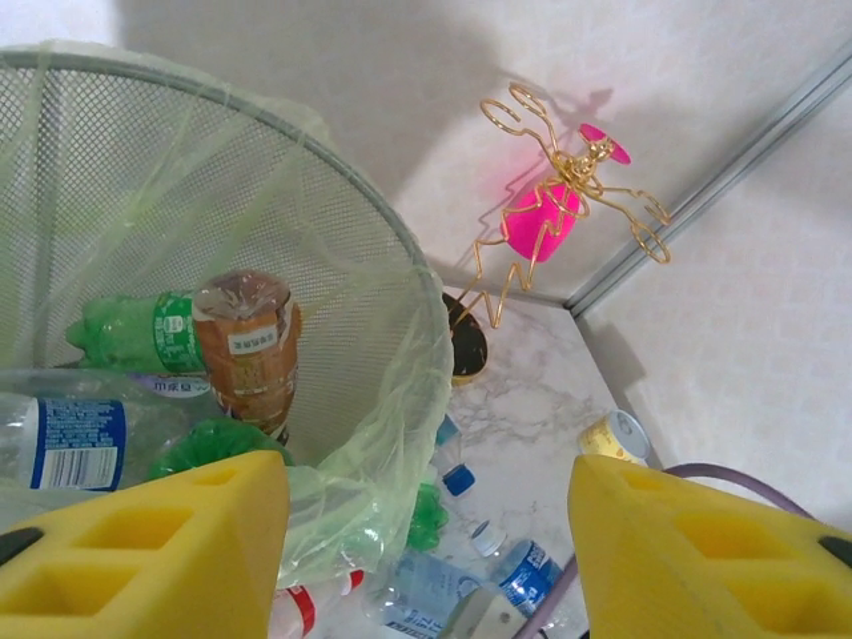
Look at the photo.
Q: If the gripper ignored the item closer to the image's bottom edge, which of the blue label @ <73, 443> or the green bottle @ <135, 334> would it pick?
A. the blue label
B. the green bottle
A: B
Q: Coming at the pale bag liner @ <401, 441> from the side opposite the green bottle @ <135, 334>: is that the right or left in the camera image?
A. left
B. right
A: B
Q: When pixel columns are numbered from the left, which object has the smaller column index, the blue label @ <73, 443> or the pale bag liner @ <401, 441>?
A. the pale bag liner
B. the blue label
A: B
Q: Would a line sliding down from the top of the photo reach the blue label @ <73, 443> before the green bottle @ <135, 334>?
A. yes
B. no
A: B
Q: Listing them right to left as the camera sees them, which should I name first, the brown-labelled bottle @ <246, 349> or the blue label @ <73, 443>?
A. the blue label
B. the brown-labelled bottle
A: B
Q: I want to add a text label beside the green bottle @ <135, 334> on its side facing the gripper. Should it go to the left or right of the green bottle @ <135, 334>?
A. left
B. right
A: B
